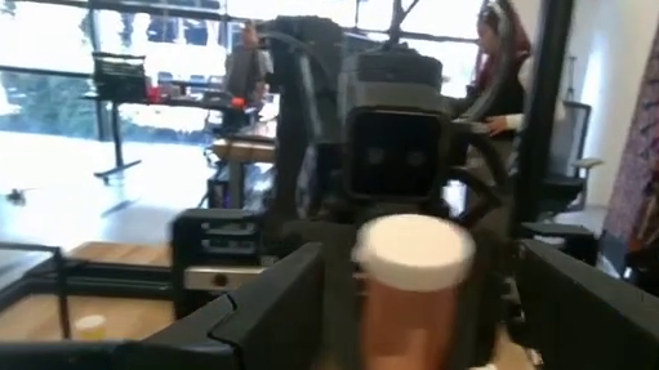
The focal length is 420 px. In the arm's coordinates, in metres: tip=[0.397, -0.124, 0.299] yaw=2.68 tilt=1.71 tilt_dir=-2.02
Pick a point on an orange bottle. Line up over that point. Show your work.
Orange bottle: at (415, 248)
Spot straight below the gripper: (419, 259)
Offset right in the image ≈ -0.001 m
Offset up in the image ≈ -0.006 m, ignoring height (the point only appears above the landing spot because of the viewpoint)
Image right, in the arm's axes = (cos(yaw), sin(yaw)) = (cos(2.68), sin(2.68)) = (-0.895, 0.445)
Image up, in the arm's axes = (-sin(yaw), cos(yaw)) = (-0.445, -0.895)
Move = offset right × image right + offset up × image up = -0.001 × (-0.895, 0.445) + (-0.006) × (-0.445, -0.895) = (0.004, 0.005) m
Goal = tip + move = (0.397, -0.124) + (0.004, 0.005) = (0.401, -0.119) m
Length of the move = √(0.004² + 0.005²) = 0.006 m
Lined up before moving (within 0.02 m)? 0.006 < 0.02, so yes
